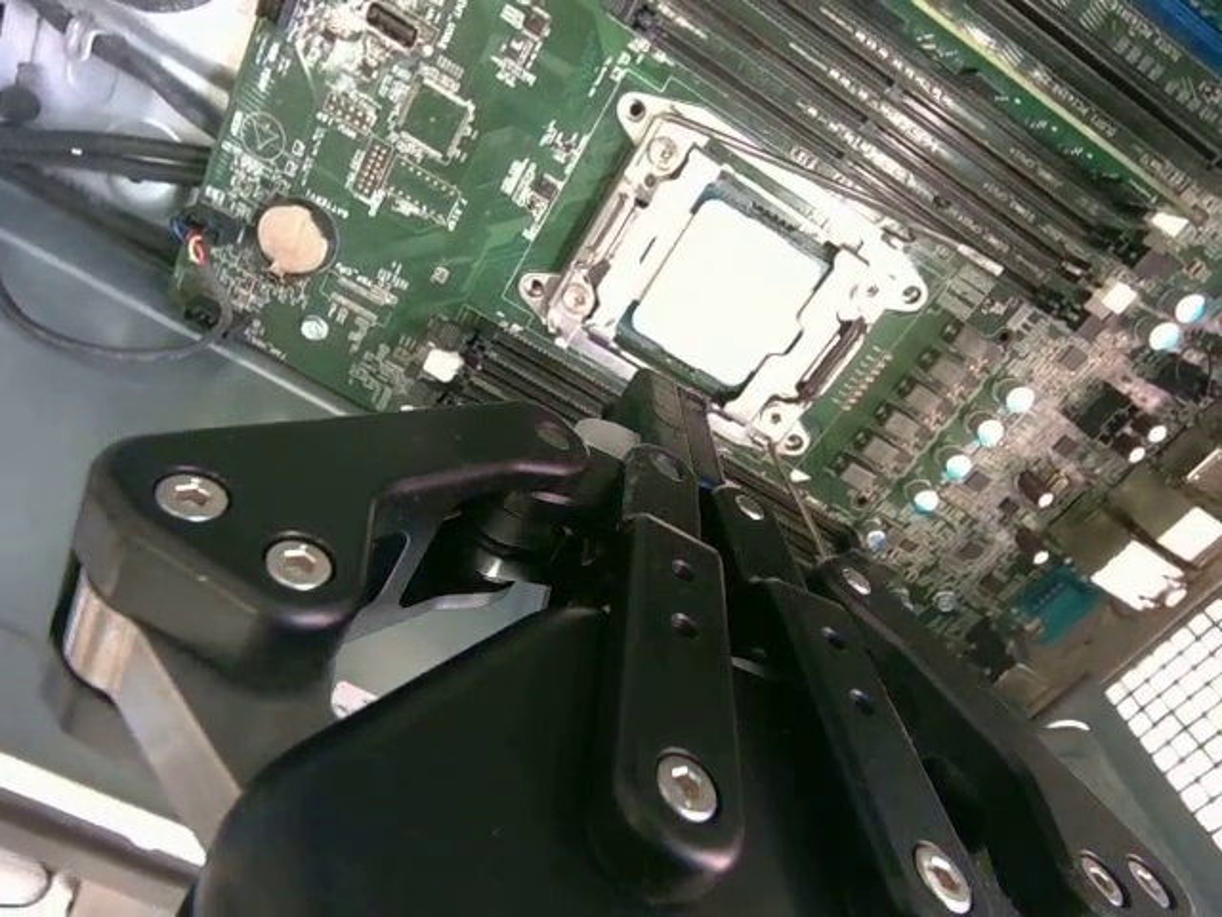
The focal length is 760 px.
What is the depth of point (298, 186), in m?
0.216
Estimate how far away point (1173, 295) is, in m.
0.214
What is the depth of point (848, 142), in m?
0.202
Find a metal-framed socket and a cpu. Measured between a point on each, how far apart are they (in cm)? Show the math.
Metal-framed socket: pixel (571, 285), depth ~ 22.0 cm
Cpu: pixel (736, 285), depth ~ 21.5 cm
Gap across the image ~ 4.7 cm
Depth gap = 22.0 - 21.5 = 0.5 cm
Distance = sqrt(gap across the image**2 + depth gap**2) = sqrt(4.7**2 + 0.5**2) = 4.7 cm
